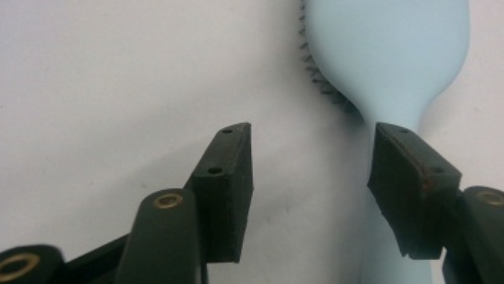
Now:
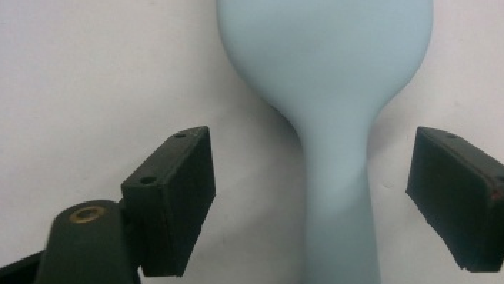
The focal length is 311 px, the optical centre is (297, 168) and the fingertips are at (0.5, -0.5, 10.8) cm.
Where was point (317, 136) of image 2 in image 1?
[380, 120]
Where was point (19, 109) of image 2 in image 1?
[115, 86]
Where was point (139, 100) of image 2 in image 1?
[217, 87]
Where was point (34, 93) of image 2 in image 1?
[129, 74]
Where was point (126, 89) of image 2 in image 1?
[207, 77]
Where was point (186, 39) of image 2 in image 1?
[259, 40]
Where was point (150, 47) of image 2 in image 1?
[229, 44]
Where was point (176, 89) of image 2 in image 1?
[249, 80]
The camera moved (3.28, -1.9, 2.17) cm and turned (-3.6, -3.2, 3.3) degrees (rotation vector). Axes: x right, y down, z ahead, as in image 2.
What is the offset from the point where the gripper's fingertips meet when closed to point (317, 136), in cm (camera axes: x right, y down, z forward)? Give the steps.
Same point in image 1: (380, 120)
Lens distortion: small
With the camera's turn undone = (380, 120) rotated by (3.6, 3.2, -3.3) degrees = (396, 93)
Disparity in x = 396 - 317 = 79 px
Pixels from centre = 396 - 297 = 99 px
Depth = (focal length * move right - pixels from centre * move ahead) / disparity = (311 * 3.28 - 99 * 2.17) / 79 = (1020.08 - 214.83) / 79 = 805.25 / 79 = 10.2 cm
Right of the camera = (x - centre x) * depth / focal length = (317 - 297) * 10.2 / 311 = 0.7 cm
Down from the camera = (y - centre y) * depth / focal length = (136 - 168) * 10.2 / 311 = -1.0 cm
From the fingertips = (right, down, depth) - fingertips = (0.7, -1.0, 10.2) - (0.5, -0.5, 10.8) = (0.2, -0.5, -0.6) cm
Would the fingertips close on that exact spot? yes
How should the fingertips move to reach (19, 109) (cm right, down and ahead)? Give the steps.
Same point in image 1: (115, 86)
Lens distortion: small
With the camera's turn undone = (115, 86) rotated by (3.6, 3.2, -3.3) degrees = (130, 78)
Disparity in x = 130 - 19 = 111 px
Pixels from centre = 130 - 297 = -167 px
Depth = (focal length * move right - pixels from centre * move ahead) / disparity = (311 * 3.28 - (-167) * 2.17) / 111 = (1020.08 - (-362.39)) / 111 = 1382.47 / 111 = 12.5 cm
Right of the camera = (x - centre x) * depth / focal length = (19 - 297) * 12.5 / 311 = -11.2 cm
Down from the camera = (y - centre y) * depth / focal length = (109 - 168) * 12.5 / 311 = -2.4 cm
From the fingertips = (right, down, depth) - fingertips = (-11.2, -2.4, 12.5) - (0.5, -0.5, 10.8) = (-11.7, -1.9, 1.7) cm
Would the fingertips close on that exact spot? no
